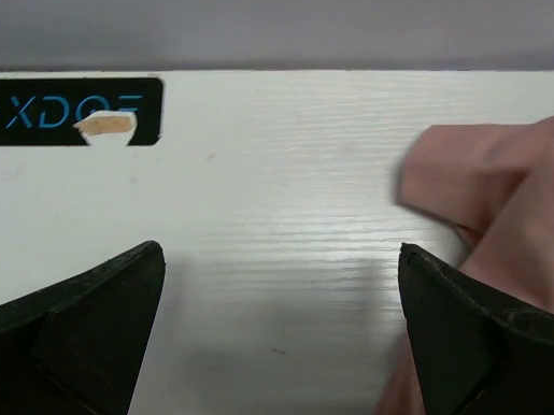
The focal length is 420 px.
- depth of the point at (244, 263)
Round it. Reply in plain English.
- About 0.19 m from the camera.
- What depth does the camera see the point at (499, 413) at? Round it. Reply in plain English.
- Depth: 0.07 m.
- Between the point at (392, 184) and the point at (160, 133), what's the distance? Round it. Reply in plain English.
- Best guess: 0.11 m.
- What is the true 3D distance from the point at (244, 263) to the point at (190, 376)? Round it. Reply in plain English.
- Approximately 0.05 m.
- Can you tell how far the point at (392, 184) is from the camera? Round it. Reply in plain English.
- Looks like 0.19 m.
